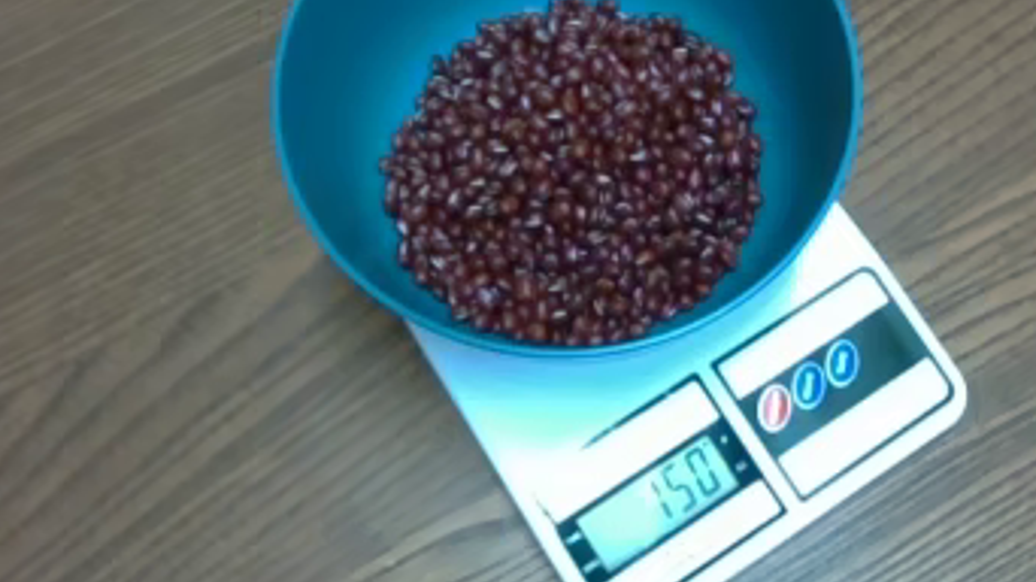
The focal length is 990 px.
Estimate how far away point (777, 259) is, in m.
0.283
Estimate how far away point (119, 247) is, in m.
0.373
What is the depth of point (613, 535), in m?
0.324
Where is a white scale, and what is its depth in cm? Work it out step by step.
Location: (677, 450)
Endpoints: (512, 496), (879, 261)
Size in pixels = √((879 − 512)² + (496 − 261)²) = 436 px
Real size ≈ 15.1 cm
Distance from the camera = focal length × real size ÷ size in pixels = 990 × 15.1 ÷ 436 = 34.3 cm
